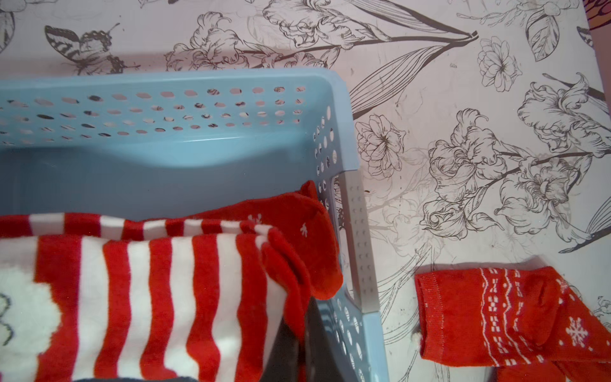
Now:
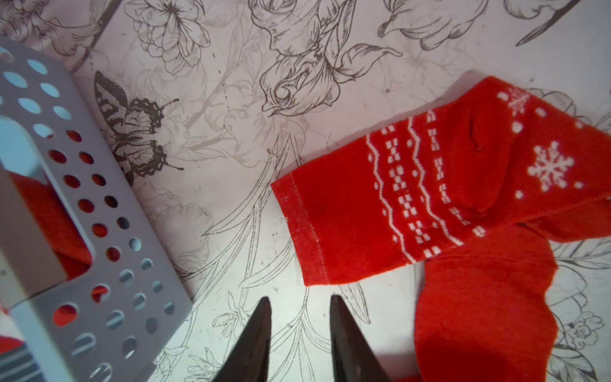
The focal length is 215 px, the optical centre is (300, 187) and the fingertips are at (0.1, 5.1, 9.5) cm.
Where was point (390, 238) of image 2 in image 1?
[482, 343]
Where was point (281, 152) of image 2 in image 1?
[423, 254]
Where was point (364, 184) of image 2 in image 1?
[475, 300]
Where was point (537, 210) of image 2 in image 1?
[570, 356]
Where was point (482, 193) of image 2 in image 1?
[539, 333]
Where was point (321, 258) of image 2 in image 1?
[442, 342]
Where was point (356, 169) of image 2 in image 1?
[474, 289]
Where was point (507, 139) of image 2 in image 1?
[555, 306]
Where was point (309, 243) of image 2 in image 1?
[436, 327]
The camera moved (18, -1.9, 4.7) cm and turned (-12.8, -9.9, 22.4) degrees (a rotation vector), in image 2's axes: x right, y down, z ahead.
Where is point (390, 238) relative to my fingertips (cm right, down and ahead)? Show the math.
In image 1: (482, 343)
Lens distortion: small
Without the rotation = (482, 343) rotated by (12.8, 9.9, -22.4) degrees = (577, 211)
Shift in x = 577 - 390 = 187 px
Pixels from centre = 577 - 300 = 277 px
Depth = (focal length * move right - pixels from centre * move ahead) / shift = (215 * 18 - 277 * 4.7) / 187 = (3870 - 1301.9) / 187 = 2568.1 / 187 = 13.7 cm
Right of the camera ~ 5.8 cm
Down from the camera ~ 3.0 cm
Offset = (right, down, depth) - fingertips = (5.8, 3.0, 13.7) - (0.1, 5.1, 9.5) = (5.7, -2.1, 4.2) cm
If I closed now, would that point be between the fingertips? no
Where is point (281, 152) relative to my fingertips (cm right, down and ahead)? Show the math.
In image 1: (423, 254)
Lens distortion: small
Without the rotation = (423, 254) rotated by (12.8, 9.9, -22.4) degrees = (484, 146)
Shift in x = 484 - 281 = 203 px
Pixels from centre = 484 - 300 = 184 px
Depth = (focal length * move right - pixels from centre * move ahead) / shift = (215 * 18 - 184 * 4.7) / 203 = (3870 - 864.8) / 203 = 3005.2 / 203 = 14.8 cm
Right of the camera = (x - centre x) * depth / focal length = (281 - 300) * 14.8 / 215 = -1.3 cm
Down from the camera = (y - centre y) * depth / focal length = (152 - 187) * 14.8 / 215 = -2.4 cm
Offset = (right, down, depth) - fingertips = (-1.3, -2.4, 14.8) - (0.1, 5.1, 9.5) = (-1.4, -7.5, 5.3) cm
If I closed now, would that point be between the fingertips? no
